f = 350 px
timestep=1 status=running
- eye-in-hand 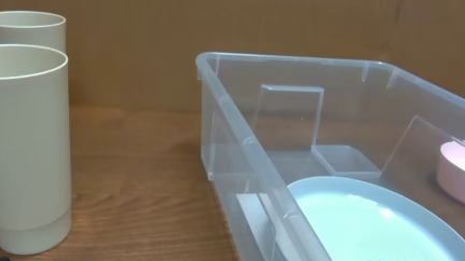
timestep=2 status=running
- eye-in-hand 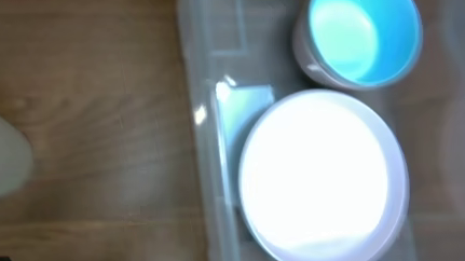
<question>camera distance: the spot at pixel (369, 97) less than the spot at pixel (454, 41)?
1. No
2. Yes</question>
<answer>1</answer>
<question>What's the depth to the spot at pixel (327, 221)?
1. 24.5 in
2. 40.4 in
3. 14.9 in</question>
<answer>3</answer>
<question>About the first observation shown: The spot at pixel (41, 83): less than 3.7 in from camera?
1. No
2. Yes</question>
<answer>1</answer>
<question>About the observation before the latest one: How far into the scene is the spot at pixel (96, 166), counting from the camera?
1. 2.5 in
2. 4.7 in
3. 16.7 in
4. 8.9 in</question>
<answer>3</answer>
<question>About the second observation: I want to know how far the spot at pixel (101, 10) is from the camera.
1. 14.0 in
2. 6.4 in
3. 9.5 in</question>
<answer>1</answer>
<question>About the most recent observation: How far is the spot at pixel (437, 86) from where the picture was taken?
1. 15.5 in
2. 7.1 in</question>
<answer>1</answer>
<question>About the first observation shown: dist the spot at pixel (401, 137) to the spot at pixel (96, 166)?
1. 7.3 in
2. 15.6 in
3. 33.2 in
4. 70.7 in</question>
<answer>2</answer>
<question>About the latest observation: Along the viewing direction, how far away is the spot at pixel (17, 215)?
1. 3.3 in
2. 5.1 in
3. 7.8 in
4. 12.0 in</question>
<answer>4</answer>
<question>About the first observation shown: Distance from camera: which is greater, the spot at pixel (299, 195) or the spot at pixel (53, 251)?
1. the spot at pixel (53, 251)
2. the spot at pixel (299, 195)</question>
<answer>2</answer>
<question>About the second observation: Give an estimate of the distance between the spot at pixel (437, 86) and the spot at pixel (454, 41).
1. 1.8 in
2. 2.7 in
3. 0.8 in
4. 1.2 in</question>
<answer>1</answer>
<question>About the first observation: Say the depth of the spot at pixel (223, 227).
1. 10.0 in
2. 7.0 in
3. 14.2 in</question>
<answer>3</answer>
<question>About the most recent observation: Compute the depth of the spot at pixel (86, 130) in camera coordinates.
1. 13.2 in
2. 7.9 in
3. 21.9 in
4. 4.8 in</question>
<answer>1</answer>
